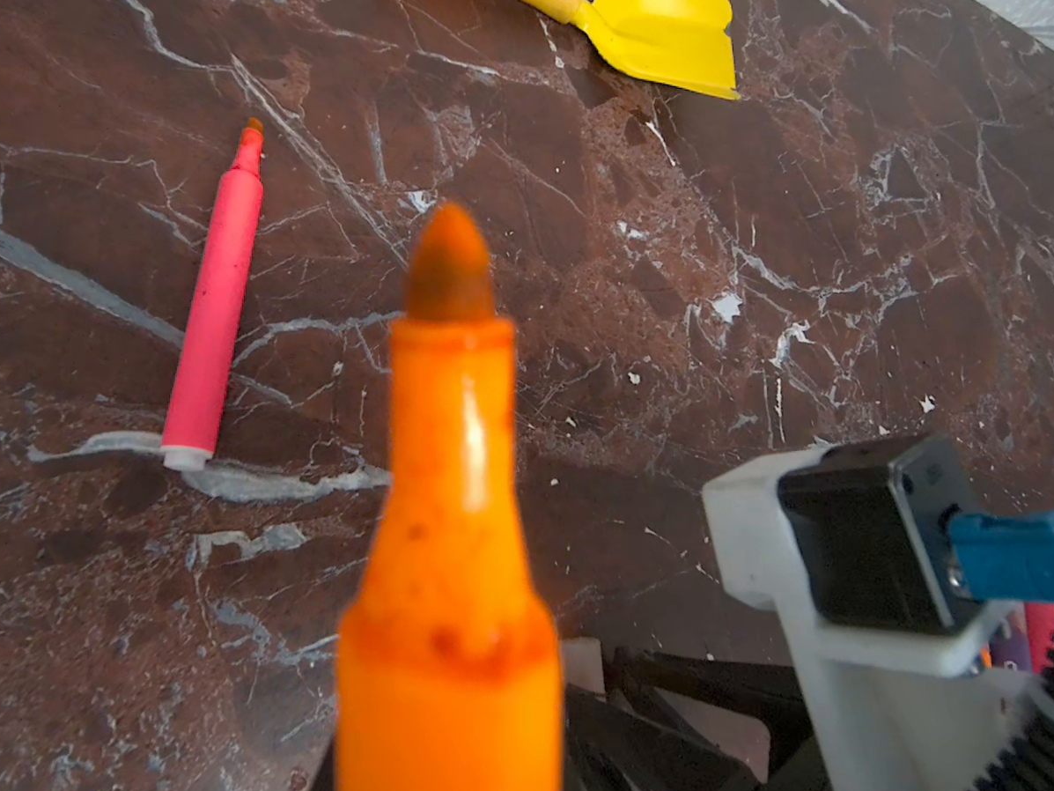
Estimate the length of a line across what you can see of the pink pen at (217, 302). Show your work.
Physical span ≈ 12.3 cm
Endpoints: (183, 470), (255, 118)
Apparent span = √((255 - 183)² + (470 - 118)²) = 359 px
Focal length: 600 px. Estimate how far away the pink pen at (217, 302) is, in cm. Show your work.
Depth = focal length × physical span / apparent span = 600 × 12.3 / 359 = 20.6 cm
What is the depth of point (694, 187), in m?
0.33
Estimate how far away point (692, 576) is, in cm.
25.8
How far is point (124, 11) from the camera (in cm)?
22.8
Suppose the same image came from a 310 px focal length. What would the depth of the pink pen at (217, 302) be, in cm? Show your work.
Depth = focal length × physical span / apparent span = 310 × 12.3 / 359 = 10.6 cm
